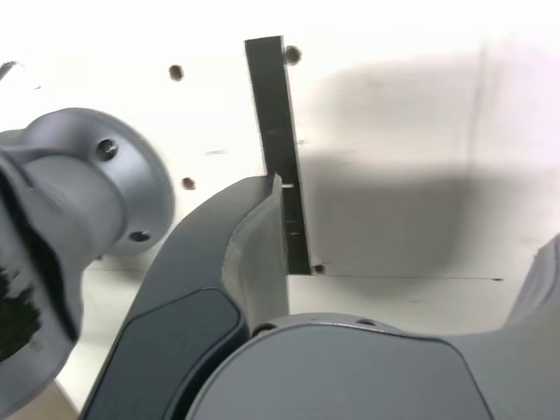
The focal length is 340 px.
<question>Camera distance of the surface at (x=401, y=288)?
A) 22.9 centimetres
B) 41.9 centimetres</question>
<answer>A</answer>
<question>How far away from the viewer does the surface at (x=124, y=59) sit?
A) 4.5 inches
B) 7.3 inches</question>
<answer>B</answer>
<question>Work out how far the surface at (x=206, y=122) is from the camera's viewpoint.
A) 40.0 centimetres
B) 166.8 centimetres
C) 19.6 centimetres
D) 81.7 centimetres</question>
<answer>C</answer>
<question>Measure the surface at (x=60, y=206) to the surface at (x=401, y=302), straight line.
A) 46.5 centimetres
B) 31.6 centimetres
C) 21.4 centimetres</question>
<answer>C</answer>
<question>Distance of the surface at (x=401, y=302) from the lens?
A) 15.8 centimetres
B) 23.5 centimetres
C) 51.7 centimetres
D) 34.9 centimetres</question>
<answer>B</answer>
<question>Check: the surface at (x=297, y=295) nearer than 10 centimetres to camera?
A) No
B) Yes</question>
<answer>A</answer>
